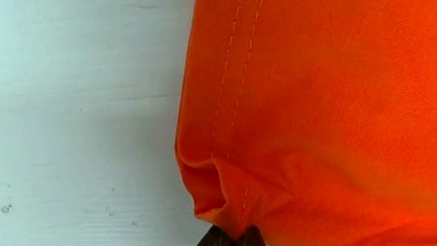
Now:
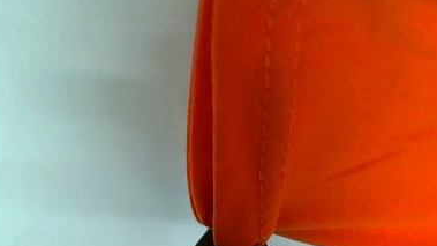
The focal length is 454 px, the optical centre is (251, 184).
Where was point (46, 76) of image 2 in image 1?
out of view
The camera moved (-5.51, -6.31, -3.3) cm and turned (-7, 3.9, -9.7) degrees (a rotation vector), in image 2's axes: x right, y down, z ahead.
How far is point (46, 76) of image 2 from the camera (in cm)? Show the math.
Same point in image 1: out of view, so can't triangulate
Estimated depth ≈ 11.8 cm
